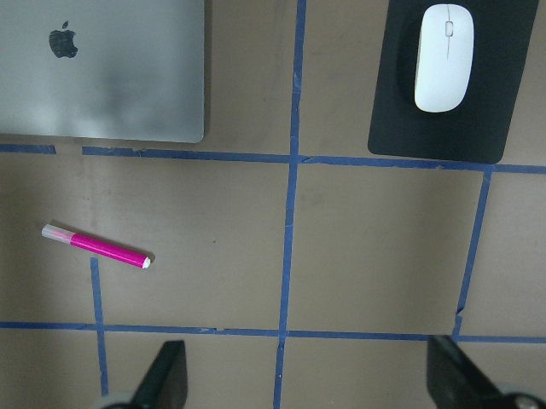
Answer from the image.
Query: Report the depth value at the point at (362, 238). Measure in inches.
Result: 19.5
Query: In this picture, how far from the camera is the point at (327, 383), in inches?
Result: 21.8
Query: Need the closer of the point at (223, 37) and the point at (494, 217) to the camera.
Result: point at (223, 37)
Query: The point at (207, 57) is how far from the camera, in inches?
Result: 17.0
